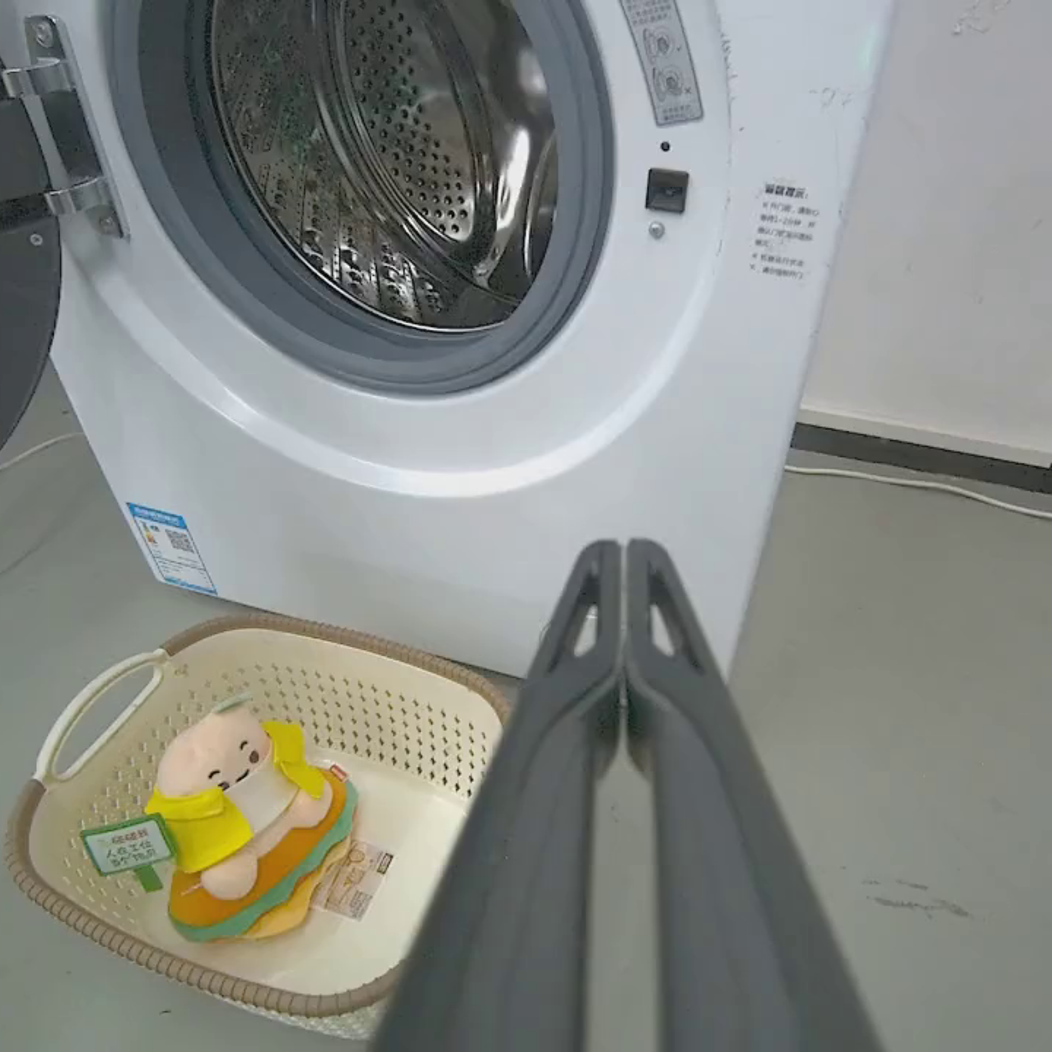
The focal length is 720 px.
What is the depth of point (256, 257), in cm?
53.7
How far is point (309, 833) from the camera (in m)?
0.52
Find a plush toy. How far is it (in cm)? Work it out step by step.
Pixel: (254, 808)
Endpoints: (156, 779), (317, 877)
Size in the image = sqrt((317 - 156)**2 + (877 - 779)**2) = 188 px
True size ~ 13.3 cm
Depth = focal length * true size / size in the image = 720 * 13.3 / 188 = 50.9 cm
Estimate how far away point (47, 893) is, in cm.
39.8
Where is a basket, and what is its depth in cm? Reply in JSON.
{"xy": [398, 713], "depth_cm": 58.7}
